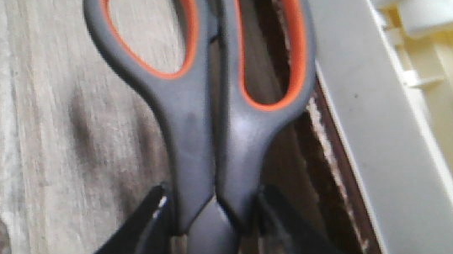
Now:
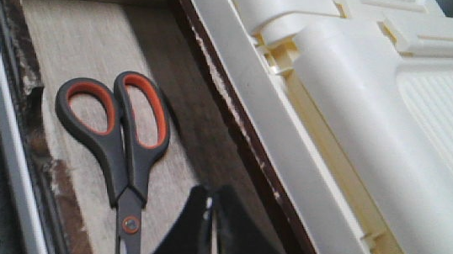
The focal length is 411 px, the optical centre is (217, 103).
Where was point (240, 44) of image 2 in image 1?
[353, 23]
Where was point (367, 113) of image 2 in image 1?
out of view
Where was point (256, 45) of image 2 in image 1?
[384, 29]
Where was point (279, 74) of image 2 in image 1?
[419, 86]
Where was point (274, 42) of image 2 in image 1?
[424, 28]
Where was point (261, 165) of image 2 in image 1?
[363, 240]
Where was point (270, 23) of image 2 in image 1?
out of view
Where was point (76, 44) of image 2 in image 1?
out of view
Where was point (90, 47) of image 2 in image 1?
out of view
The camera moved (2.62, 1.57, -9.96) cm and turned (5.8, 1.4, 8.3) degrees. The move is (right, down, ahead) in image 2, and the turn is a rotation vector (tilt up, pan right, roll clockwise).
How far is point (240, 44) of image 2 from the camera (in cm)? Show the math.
Match in image 1: (353, 23)
Lens distortion: small
Without the rotation = (353, 23) rotated by (-5.8, -1.4, -8.3) degrees = (330, 48)
Shift in x = 330 − 240 = 90 px
Pixels from centre = 330 − 217 = 113 px
Depth = (focal length × move right − pixels from centre × move ahead) ÷ shift = (411 × 2.62 − 113 × (-9.96)) ÷ 90 = (1076.82 − (-1125.48)) ÷ 90 = 2202.3 ÷ 90 = 24.5 cm
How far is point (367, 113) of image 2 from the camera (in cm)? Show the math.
Match in image 1: out of view, so can't triangulate
Depth by eye ≈ 19.4 cm
